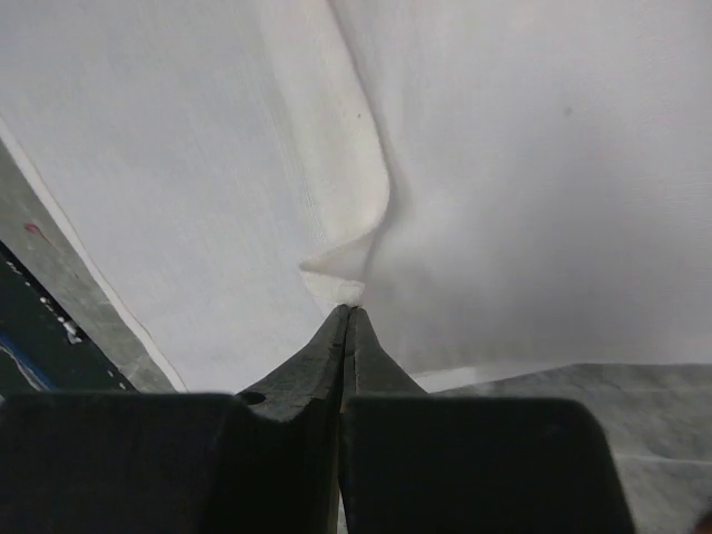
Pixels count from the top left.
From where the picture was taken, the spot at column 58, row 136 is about 21.1 cm away.
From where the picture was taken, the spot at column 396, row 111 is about 16.1 cm away.
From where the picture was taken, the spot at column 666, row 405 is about 18.4 cm away.
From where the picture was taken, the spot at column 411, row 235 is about 18.2 cm away.
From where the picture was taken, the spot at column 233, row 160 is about 18.9 cm away.
